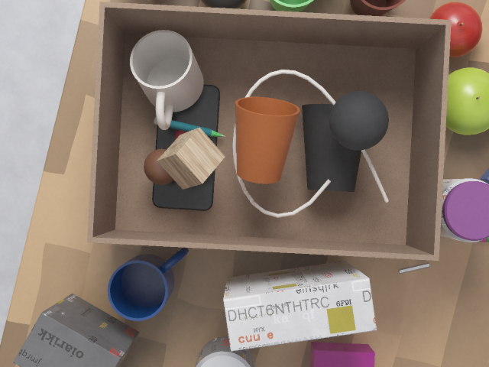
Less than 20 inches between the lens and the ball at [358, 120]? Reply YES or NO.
NO
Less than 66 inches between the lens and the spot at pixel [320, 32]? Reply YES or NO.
YES
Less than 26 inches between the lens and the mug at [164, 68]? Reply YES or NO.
NO
